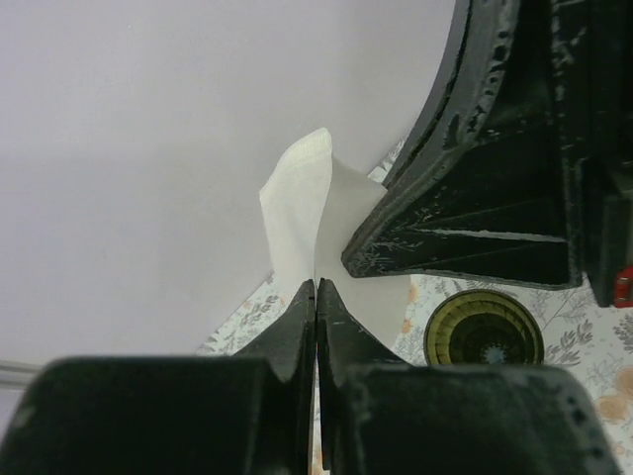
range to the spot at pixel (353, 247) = 14.5 cm
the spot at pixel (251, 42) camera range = 53.0 cm
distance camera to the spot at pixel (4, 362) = 61.5 cm
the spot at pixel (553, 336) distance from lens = 50.4 cm
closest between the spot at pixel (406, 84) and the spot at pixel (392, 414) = the spot at pixel (392, 414)
